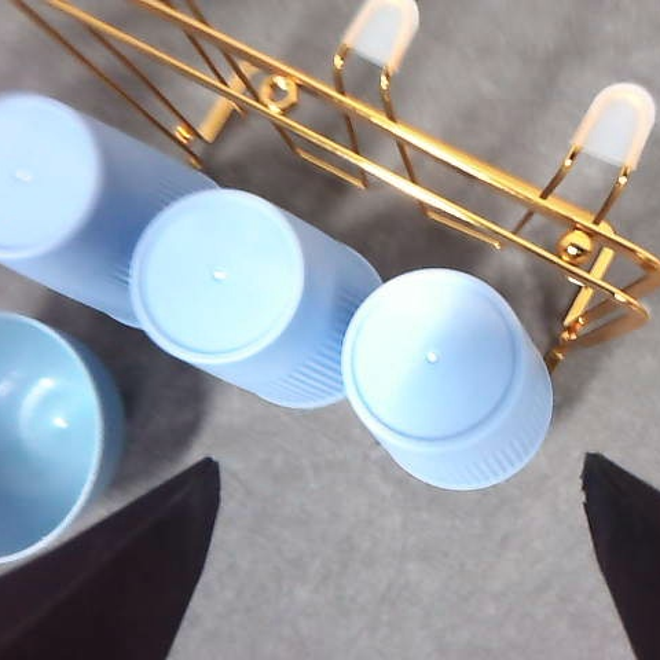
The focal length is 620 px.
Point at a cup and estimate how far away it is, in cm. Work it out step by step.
Pixel: (58, 193)
Edges: (23, 275), (101, 123)
Apparent size = √((101 - 23)² + (275 - 123)²) = 171 px
True size ≈ 5.9 cm
Distance from the camera = focal length × true size / apparent size = 620 × 5.9 / 171 = 21.4 cm
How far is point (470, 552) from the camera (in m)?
0.32
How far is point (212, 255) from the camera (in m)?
0.20
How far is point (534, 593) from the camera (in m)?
0.32
